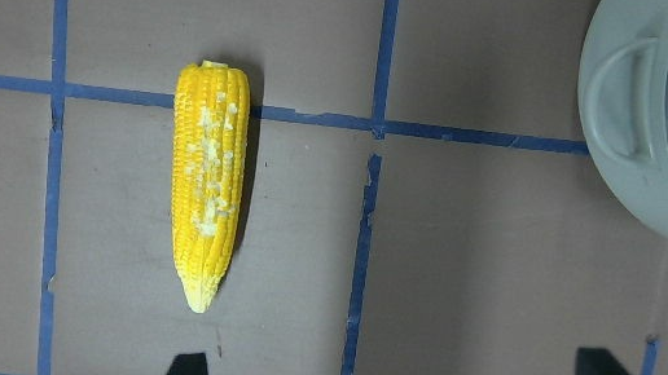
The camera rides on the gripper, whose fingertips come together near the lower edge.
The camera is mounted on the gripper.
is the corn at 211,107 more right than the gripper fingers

No

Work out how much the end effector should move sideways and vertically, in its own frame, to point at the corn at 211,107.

10.0 cm left, 5.8 cm up

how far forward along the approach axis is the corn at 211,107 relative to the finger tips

24.8 cm

